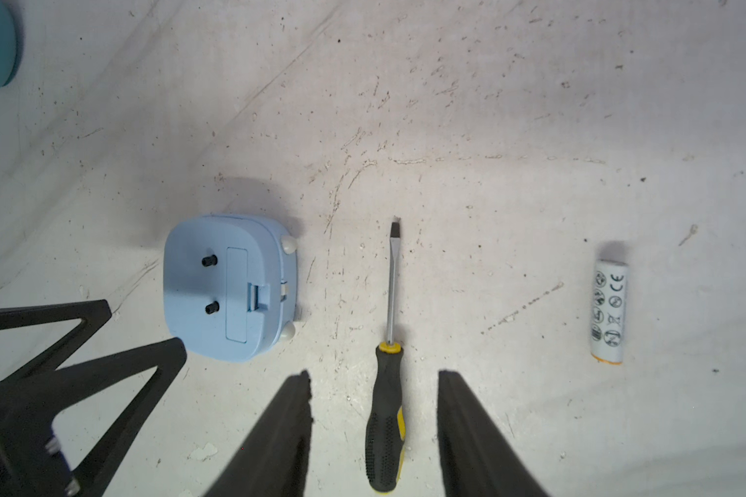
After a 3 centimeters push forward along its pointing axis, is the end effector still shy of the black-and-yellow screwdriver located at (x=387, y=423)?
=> yes
